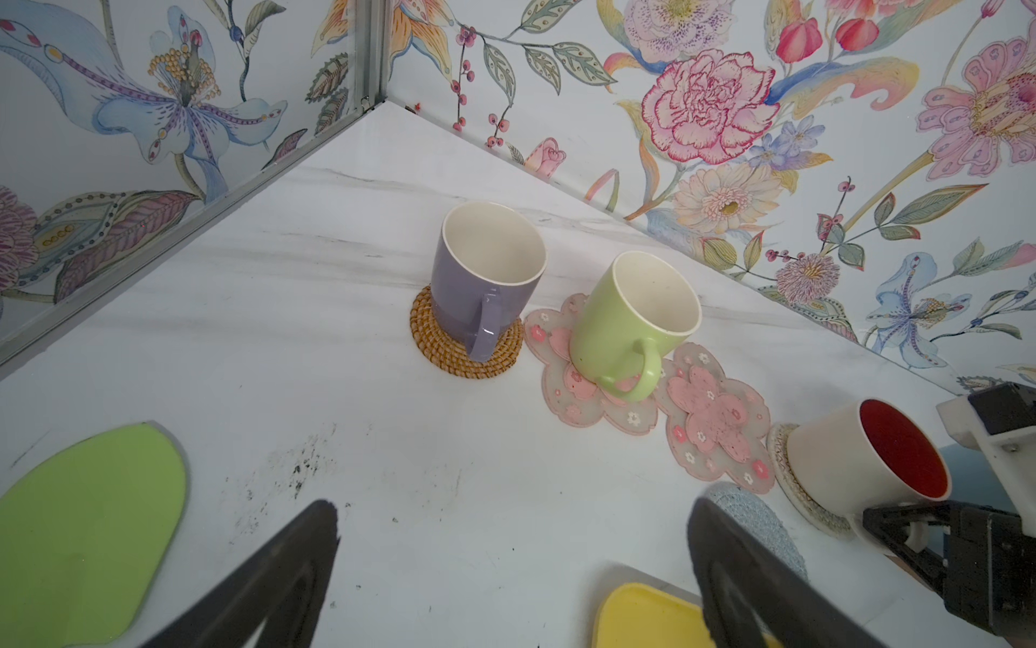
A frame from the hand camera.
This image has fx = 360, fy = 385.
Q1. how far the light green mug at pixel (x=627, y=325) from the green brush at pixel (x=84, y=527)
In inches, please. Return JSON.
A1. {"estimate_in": 13.2}

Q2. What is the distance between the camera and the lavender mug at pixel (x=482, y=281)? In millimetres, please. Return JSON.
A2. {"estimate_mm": 257}

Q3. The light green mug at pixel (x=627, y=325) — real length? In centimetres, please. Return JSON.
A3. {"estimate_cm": 11.9}

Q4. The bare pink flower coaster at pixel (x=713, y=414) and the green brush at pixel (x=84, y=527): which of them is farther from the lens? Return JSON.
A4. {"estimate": "bare pink flower coaster"}

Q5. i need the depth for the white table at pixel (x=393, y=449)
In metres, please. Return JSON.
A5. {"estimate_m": 0.262}

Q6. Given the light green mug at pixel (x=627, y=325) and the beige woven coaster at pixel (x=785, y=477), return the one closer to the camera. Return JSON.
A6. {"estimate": "light green mug"}

